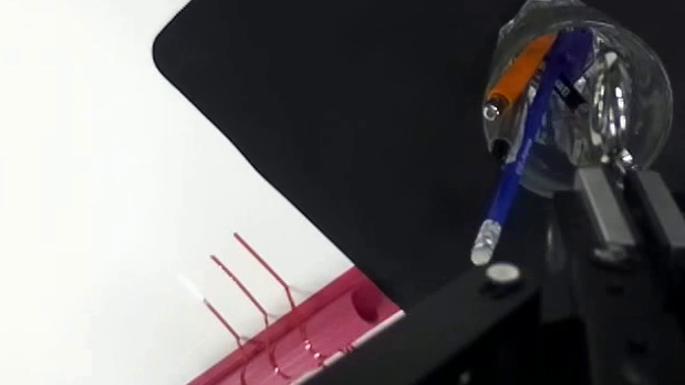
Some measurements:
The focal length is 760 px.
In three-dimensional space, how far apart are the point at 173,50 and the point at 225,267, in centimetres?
Straight line: 14.8 centimetres.
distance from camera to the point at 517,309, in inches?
4.4 inches, roughly.
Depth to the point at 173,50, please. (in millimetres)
Roughly 456 millimetres from the viewpoint.
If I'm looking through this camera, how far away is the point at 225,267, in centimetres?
It's 52.1 centimetres away.
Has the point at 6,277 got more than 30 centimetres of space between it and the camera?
Yes.
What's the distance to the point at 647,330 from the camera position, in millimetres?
I'd say 99 millimetres.
